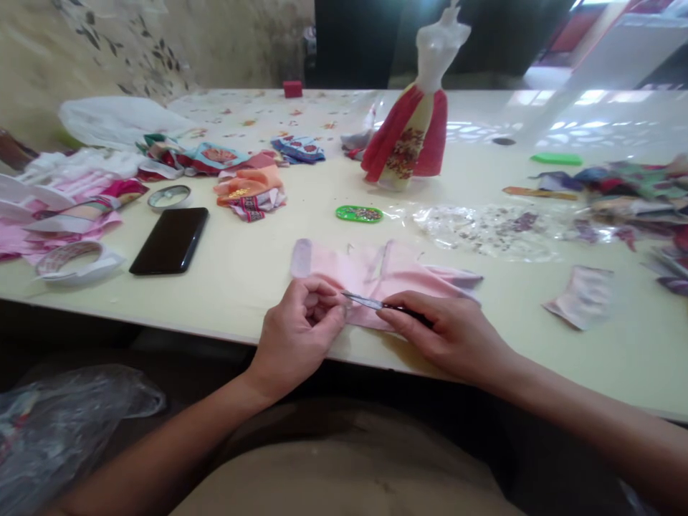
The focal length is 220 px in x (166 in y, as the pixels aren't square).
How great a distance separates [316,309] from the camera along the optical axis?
0.771ft

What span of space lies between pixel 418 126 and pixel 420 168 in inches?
3.81

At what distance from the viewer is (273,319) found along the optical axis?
18.8 centimetres

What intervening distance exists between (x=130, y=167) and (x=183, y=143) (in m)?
0.210

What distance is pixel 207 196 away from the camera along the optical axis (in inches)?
15.95

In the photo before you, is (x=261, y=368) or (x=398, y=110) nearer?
(x=261, y=368)

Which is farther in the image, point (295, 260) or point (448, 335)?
point (295, 260)

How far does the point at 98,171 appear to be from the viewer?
1.322 ft

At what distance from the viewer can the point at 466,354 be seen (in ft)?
0.594

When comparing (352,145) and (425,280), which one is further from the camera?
(352,145)

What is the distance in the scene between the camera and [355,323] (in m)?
0.256

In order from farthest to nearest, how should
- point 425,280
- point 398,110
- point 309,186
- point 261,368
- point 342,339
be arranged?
1. point 309,186
2. point 398,110
3. point 425,280
4. point 342,339
5. point 261,368

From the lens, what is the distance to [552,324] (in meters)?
0.280

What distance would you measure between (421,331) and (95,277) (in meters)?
0.410

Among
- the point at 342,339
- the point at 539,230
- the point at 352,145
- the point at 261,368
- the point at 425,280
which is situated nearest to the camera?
the point at 261,368

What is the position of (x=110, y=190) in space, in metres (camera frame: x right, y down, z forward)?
(-0.431, -0.165, 0.365)

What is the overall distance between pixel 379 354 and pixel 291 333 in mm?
110

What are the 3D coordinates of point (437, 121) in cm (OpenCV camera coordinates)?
(13.6, -26.7, 35.8)

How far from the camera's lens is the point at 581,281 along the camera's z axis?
1.047 feet

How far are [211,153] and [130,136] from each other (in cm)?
27.7

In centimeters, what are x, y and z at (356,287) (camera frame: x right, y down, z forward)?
(1.4, 5.0, 28.2)

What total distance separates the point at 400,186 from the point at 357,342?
0.362 metres

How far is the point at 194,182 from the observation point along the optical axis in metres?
0.442
